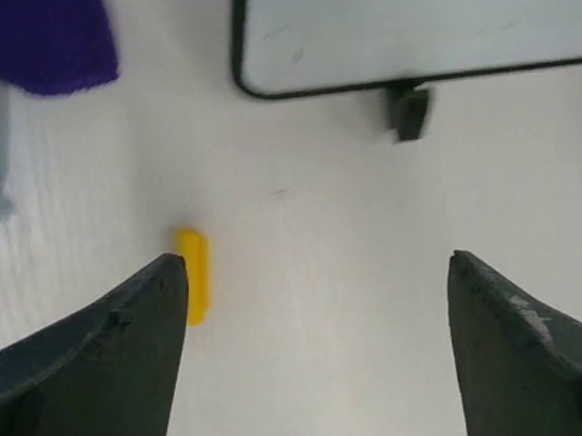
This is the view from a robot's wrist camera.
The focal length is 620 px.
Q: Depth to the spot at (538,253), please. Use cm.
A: 32.4 centimetres
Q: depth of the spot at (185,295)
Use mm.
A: 145 millimetres
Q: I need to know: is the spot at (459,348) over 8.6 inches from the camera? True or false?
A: False
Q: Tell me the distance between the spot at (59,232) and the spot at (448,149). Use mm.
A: 184 millimetres
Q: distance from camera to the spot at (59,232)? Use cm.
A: 26.2 centimetres
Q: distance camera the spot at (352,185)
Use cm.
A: 29.3 centimetres
